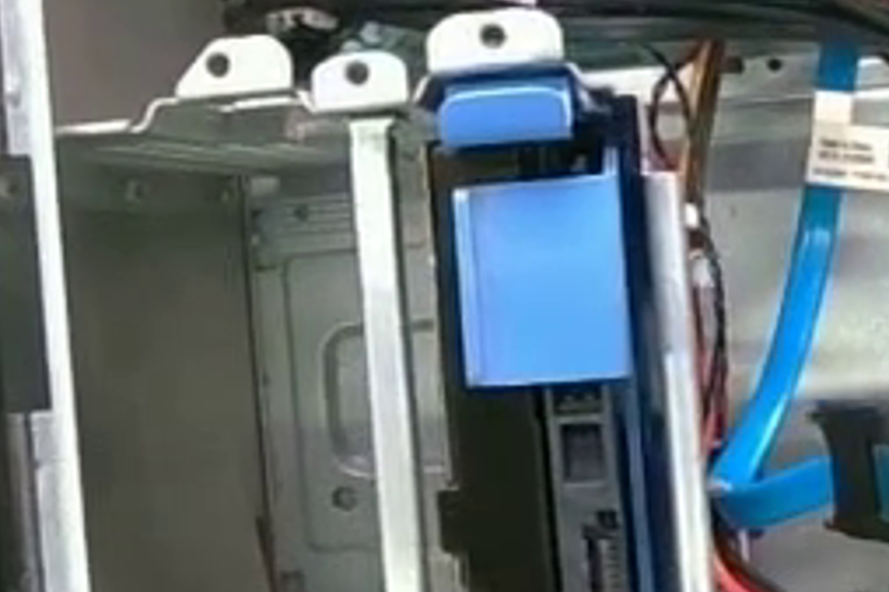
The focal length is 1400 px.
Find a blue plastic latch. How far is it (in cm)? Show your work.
Position in the image: (537, 239)
Opposite edges: (534, 179), (551, 381)
Size in pixels = sqrt((551 - 534)**2 + (381 - 179)**2) = 203 px
Physical size ~ 2.6 cm
Distance = focal length * physical size / size in pixels = 1400 * 2.6 / 203 = 17.9 cm
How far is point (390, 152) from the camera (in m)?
0.183
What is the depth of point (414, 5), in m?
0.261
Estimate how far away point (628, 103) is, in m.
0.189
